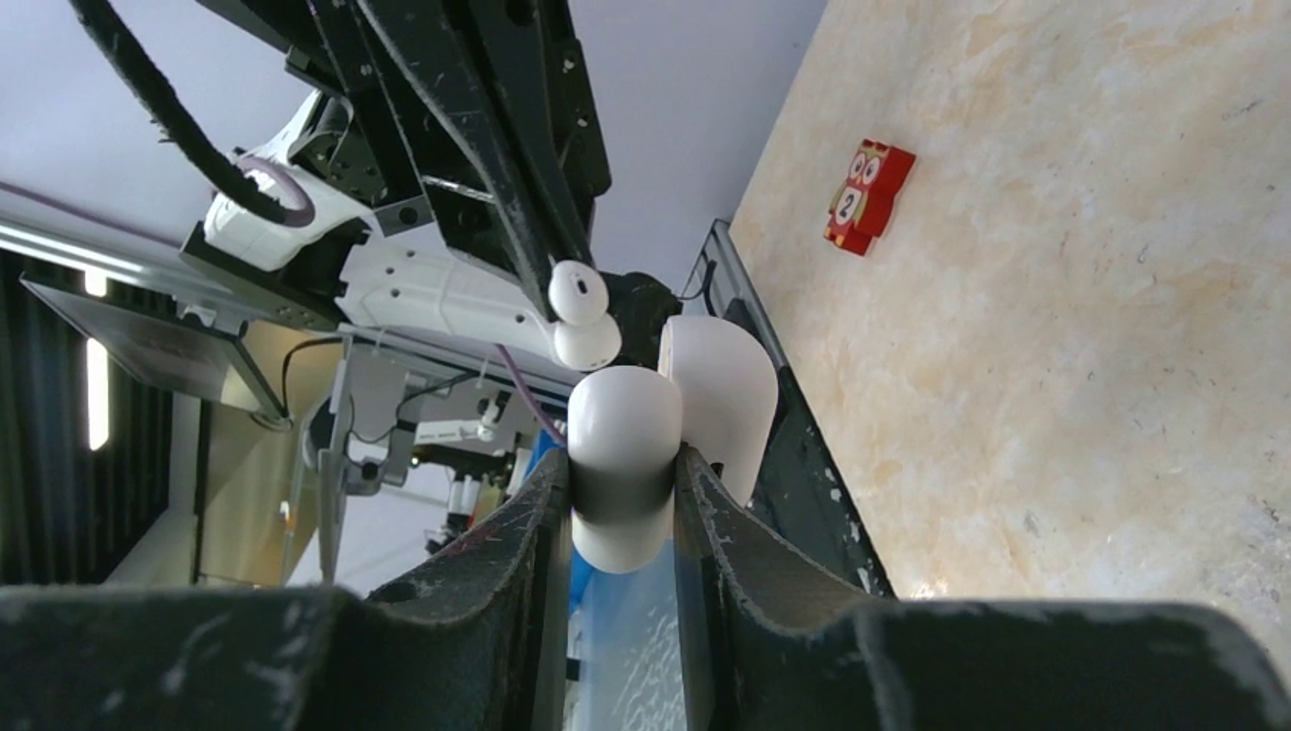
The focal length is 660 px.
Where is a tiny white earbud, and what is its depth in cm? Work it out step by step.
Position in the image: (576, 290)
Endpoints: (578, 262), (578, 325)
Size in pixels = 325 − 262 = 63 px
Physical size ≈ 1.4 cm
Distance = focal length × physical size / size in pixels = 660 × 1.4 / 63 = 14.7 cm
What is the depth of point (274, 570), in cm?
439.8
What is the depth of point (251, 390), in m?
0.848
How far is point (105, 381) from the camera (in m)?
3.298
